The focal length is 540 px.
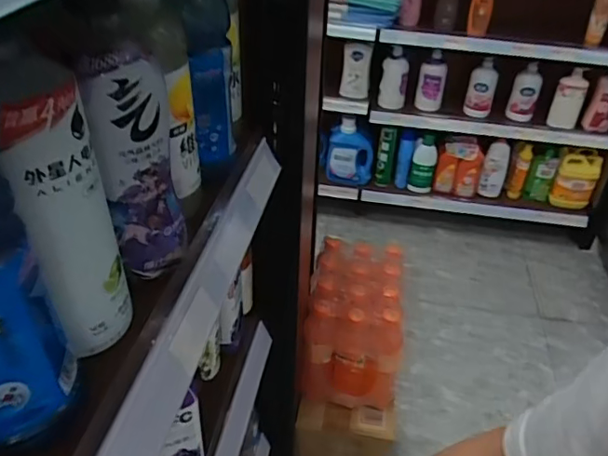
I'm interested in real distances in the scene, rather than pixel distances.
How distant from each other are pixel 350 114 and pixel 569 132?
0.806 m

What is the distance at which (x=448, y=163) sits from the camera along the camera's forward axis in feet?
6.533

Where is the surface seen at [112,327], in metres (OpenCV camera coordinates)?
(-0.122, 0.063, 0.353)

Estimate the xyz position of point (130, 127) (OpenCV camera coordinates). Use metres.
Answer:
(-0.102, -0.060, 0.327)

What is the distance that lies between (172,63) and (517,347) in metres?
1.723

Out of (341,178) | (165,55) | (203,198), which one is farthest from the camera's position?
(341,178)

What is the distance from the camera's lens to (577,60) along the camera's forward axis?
1.675 m

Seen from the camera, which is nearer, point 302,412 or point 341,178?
point 302,412

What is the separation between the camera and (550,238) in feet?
7.268

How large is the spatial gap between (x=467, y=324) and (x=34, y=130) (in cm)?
185.9

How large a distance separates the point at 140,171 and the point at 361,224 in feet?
6.524

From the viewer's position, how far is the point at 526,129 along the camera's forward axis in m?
1.916

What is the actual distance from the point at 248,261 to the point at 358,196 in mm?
1546

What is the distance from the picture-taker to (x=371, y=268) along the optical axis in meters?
1.045

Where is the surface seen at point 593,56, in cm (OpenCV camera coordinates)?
(89.5, -53.1, 161.2)

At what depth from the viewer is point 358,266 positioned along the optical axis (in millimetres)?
1057

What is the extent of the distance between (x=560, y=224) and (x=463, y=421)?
101.4 centimetres

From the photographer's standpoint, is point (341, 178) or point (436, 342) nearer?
point (436, 342)

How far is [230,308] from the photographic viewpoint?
693 mm

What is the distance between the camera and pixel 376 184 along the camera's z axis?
7.423ft

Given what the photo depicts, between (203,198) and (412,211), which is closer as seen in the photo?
(203,198)

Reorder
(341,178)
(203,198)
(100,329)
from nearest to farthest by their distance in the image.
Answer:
(100,329) < (203,198) < (341,178)

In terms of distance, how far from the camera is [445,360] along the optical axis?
175.4 cm
